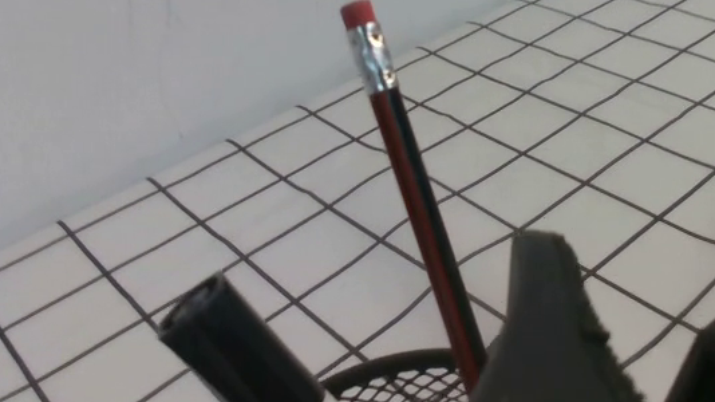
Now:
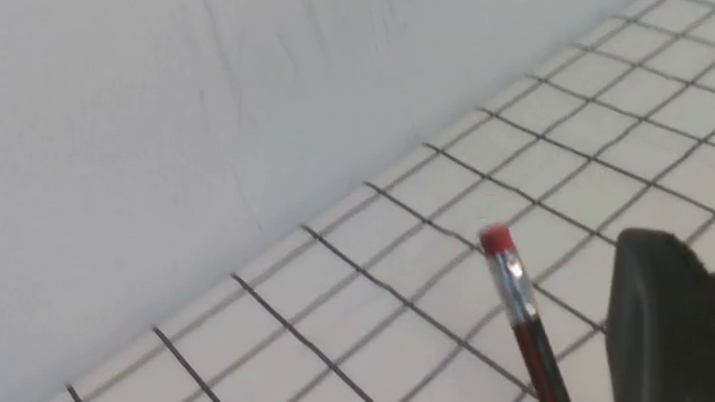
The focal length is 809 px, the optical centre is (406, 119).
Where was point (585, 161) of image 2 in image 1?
[519, 94]
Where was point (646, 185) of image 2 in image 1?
[576, 115]
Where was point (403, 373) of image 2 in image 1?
[316, 264]
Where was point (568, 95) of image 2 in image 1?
[507, 40]
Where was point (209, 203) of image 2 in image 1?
[129, 97]
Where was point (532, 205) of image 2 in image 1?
[463, 129]
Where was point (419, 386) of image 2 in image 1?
[331, 276]
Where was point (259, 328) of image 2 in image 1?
[169, 224]
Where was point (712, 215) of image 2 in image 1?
[639, 141]
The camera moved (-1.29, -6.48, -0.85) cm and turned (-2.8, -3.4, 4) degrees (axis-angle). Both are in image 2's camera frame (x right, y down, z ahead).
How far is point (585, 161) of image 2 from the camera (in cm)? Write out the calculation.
In image 1: (519, 94)
Lens distortion: small
Without the rotation = (519, 94) rotated by (2.8, 3.4, -4) degrees = (565, 44)
Disparity in y = 44 - 161 = -117 px
Pixels from centre = 44 - 119 = -75 px
Depth = (focal length × move down - pixels from centre × move ahead) / disparity = (809 × (-6.48) - (-75) × (-0.85)) / (-117) = (-5242.32 - 63.75) / (-117) = -5306.07 / (-117) = 45.4 cm
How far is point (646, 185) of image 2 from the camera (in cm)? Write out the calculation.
In image 1: (576, 115)
Lens distortion: small
Without the rotation = (576, 115) rotated by (2.8, 3.4, -4) degrees = (625, 61)
Disparity in y = 61 - 185 = -124 px
Pixels from centre = 61 - 119 = -58 px
Depth = (focal length × move down - pixels from centre × move ahead) / disparity = (809 × (-6.48) - (-58) × (-0.85)) / (-124) = (-5242.32 - 49.3) / (-124) = -5291.62 / (-124) = 42.7 cm
